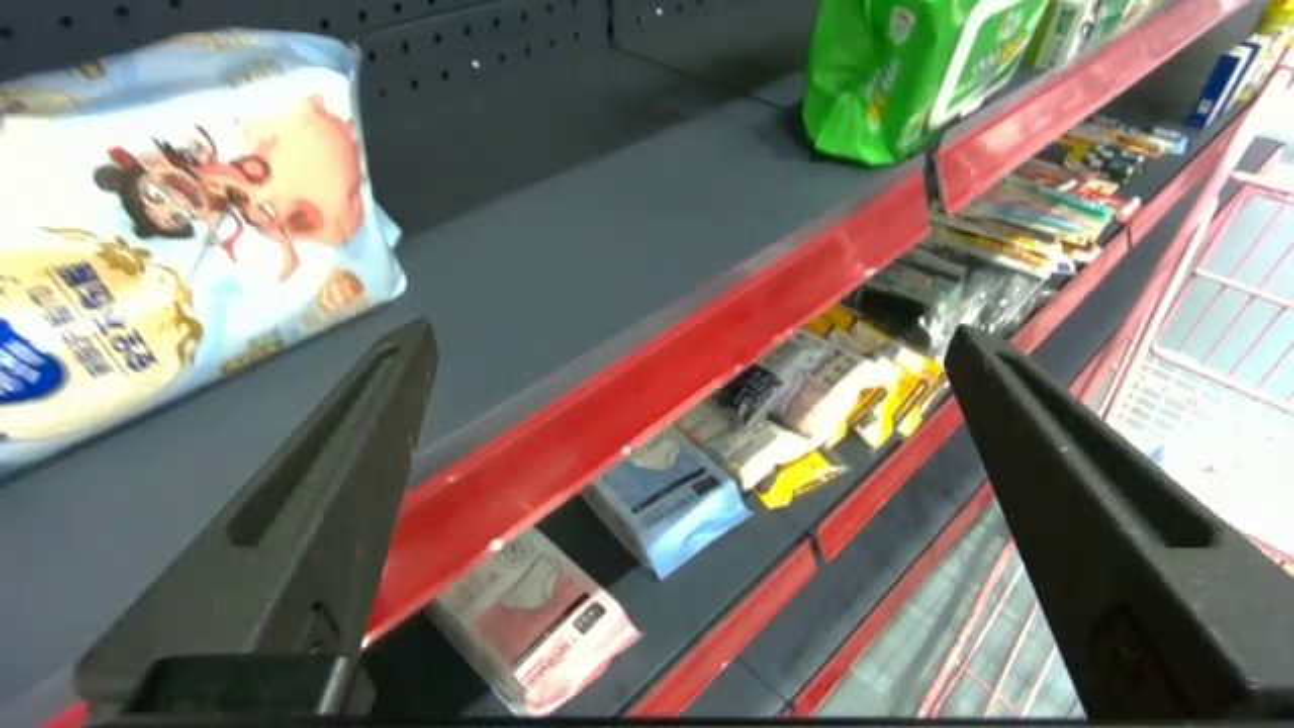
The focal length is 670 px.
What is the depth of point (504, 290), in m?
0.315
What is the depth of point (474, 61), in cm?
51.1
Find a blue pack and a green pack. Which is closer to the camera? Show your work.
Blue pack: pixel (199, 239), depth ≈ 23.7 cm
Green pack: pixel (910, 57), depth ≈ 35.7 cm
Compare the depths: 23.7 < 35.7
Answer: blue pack
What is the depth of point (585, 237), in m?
0.347
